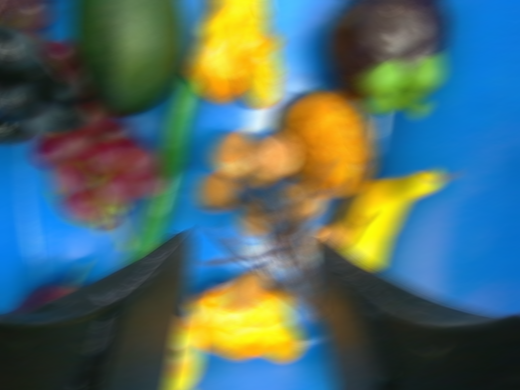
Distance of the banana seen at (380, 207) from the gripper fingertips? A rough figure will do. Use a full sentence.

The distance separating the banana seen at (380, 207) from the fingertips is 10 centimeters.

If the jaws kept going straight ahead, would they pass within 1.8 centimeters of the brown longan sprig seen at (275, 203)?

no

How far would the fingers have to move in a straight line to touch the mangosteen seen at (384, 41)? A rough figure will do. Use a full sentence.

Measured from the fingertips, the mangosteen seen at (384, 41) is 12 centimeters away.

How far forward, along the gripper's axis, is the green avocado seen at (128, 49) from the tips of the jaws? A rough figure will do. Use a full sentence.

Looking down the gripper's axis, the fingertips are behind the green avocado seen at (128, 49) by 8 centimeters.

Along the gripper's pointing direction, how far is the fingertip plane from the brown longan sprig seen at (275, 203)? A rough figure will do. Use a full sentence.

The approach-axis offset between the TCP and the brown longan sprig seen at (275, 203) is 5 centimeters.

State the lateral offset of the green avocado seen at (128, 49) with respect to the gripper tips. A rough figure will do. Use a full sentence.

I need to move sideways to line up with the green avocado seen at (128, 49), and the move is 6 centimeters left.

